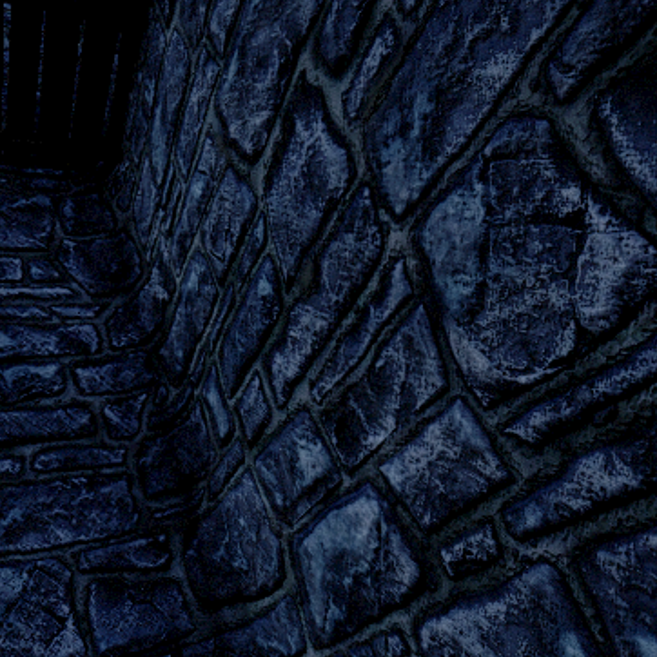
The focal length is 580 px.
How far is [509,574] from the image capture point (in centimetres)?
201

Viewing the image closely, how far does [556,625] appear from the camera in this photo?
6.09 feet

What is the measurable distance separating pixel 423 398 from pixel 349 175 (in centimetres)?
110

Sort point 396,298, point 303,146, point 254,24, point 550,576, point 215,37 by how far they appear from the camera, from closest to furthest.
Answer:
point 550,576, point 396,298, point 303,146, point 254,24, point 215,37

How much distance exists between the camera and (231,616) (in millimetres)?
3945

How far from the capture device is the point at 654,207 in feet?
5.38

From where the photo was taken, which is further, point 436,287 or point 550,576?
point 436,287

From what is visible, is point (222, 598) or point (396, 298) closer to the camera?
point (396, 298)

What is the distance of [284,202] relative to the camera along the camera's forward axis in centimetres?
328

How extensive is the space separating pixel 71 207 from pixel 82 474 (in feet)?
10.1

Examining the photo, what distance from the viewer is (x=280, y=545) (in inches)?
134

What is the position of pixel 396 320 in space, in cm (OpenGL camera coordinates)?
(28, 2, -250)

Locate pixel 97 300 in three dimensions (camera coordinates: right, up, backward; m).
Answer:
(-2.24, 0.26, -5.50)

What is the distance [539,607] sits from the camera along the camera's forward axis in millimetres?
1906

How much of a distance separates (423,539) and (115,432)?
323 centimetres

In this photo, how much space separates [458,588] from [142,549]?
2.87 metres

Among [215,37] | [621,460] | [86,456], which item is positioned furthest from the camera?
[86,456]

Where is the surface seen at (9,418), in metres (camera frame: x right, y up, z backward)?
(-2.55, -0.72, -4.40)

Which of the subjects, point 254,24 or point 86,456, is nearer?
point 254,24

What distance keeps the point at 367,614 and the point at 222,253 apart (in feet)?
8.11

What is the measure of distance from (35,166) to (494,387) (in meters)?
5.95

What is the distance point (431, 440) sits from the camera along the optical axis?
7.65ft

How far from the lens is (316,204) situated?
300cm
